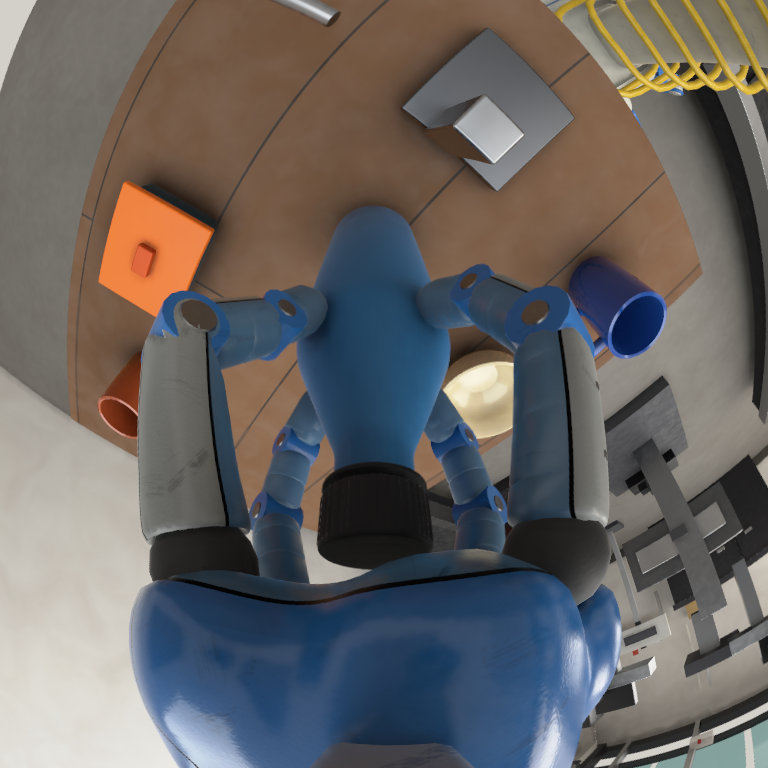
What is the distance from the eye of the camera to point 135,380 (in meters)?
0.292

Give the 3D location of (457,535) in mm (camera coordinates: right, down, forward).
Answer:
(28, 57, 115)

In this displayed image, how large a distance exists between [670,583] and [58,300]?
20.429 ft

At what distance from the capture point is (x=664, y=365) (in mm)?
1382

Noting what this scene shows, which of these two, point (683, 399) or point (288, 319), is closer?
point (288, 319)

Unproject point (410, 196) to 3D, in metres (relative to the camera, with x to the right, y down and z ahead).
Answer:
(0.022, -0.153, 0.242)

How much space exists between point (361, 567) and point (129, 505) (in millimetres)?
2260

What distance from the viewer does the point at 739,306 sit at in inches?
43.14

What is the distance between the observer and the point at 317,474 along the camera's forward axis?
0.494m

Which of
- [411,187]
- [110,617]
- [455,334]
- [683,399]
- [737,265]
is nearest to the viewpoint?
[411,187]

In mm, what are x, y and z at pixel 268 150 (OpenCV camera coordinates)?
(-92, -185, 209)

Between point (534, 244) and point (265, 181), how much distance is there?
0.242 metres

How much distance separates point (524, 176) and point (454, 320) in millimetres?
216

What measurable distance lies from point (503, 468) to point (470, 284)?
2003mm

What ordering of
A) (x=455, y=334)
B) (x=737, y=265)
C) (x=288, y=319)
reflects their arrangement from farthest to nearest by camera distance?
1. (x=737, y=265)
2. (x=455, y=334)
3. (x=288, y=319)

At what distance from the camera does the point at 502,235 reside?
26.3 cm

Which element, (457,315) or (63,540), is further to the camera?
(63,540)

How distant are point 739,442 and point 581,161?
14.134ft

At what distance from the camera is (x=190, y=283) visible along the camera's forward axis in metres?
0.248

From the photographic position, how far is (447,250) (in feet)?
0.899

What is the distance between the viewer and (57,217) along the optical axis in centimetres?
76.5

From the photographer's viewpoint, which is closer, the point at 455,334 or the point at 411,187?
the point at 411,187

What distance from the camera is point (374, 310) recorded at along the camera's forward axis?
112mm
